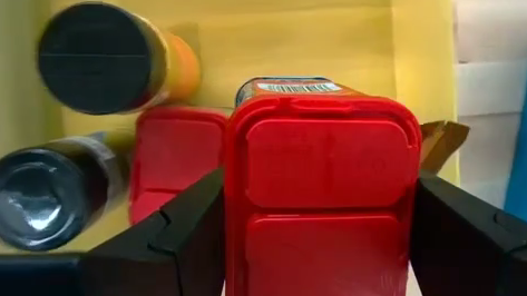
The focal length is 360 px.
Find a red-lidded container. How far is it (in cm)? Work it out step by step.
Position in the image: (322, 201)
Edge pixels: (225, 201), (412, 201)
Span in pixels = 412 − 225 = 187 px
Real span ≈ 4.3 cm
Distance = focal length × real span ÷ span in pixels = 360 × 4.3 ÷ 187 = 8.3 cm
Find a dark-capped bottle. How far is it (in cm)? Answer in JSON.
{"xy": [45, 197], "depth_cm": 14.7}
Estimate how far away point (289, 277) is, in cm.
8.3
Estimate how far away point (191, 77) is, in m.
0.22
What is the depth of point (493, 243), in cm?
6.2
